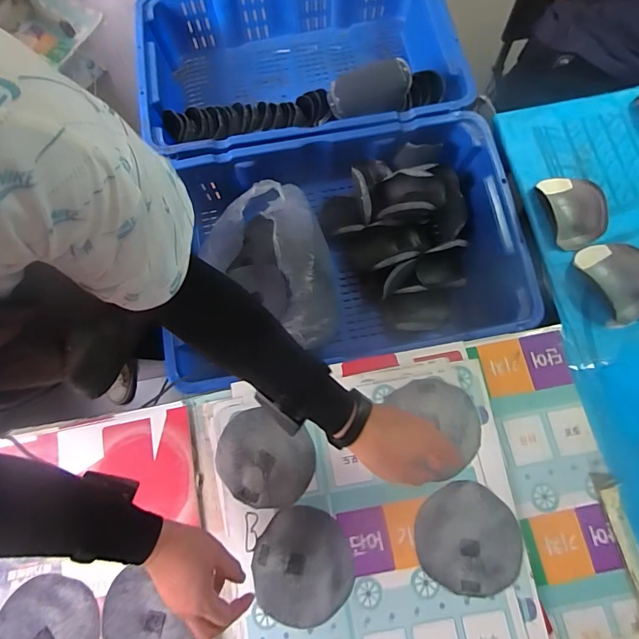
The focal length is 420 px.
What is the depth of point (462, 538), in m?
0.593
